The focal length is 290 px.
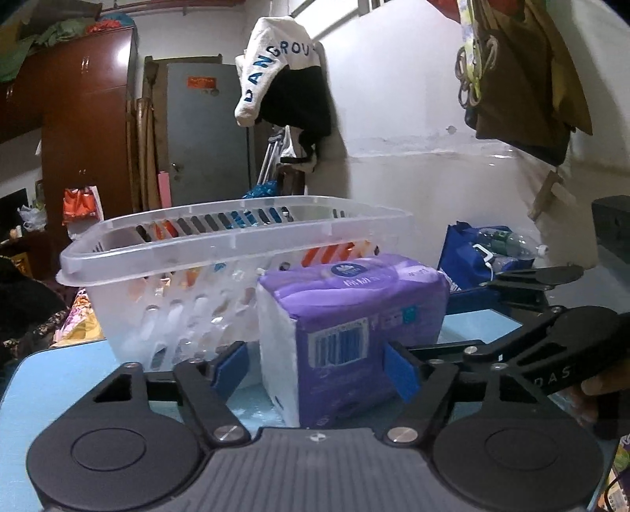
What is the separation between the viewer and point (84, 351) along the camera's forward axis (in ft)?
0.793

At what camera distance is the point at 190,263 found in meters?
0.153

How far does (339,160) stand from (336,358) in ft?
4.213

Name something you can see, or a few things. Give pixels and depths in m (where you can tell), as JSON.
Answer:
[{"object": "light blue table", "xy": [59, 378]}, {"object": "clear slotted plastic basket", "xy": [221, 252]}, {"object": "brown wardrobe", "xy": [87, 118], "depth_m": 1.435}]

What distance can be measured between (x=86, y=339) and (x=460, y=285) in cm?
103.6

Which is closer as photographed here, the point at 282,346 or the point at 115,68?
the point at 282,346

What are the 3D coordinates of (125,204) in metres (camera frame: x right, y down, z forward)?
(-1.432, -0.568, 1.838)

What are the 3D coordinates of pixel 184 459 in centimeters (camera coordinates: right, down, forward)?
(-2.6, 3.5, 4.6)

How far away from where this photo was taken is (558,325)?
11.5 centimetres

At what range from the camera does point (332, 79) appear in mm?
1172

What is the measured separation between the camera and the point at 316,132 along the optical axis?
4.134 feet

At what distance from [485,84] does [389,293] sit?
0.506 meters

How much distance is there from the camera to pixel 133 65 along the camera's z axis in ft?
5.318

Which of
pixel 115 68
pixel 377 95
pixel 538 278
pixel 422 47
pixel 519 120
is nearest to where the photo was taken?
pixel 538 278

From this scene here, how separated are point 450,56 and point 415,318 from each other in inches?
36.48

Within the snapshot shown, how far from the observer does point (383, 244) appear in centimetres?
23.0

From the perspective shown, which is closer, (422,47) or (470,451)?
(470,451)

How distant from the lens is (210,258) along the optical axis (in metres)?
0.158
